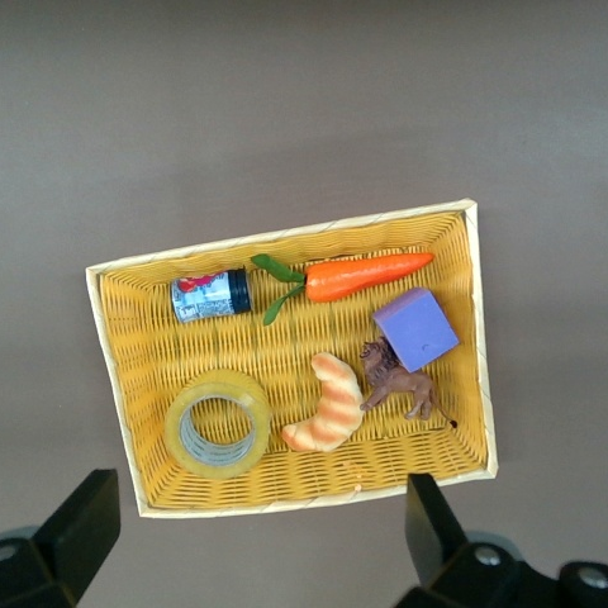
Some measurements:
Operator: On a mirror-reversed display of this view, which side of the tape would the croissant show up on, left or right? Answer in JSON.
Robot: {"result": "left"}
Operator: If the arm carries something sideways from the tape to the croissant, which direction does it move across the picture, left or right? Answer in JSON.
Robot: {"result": "right"}
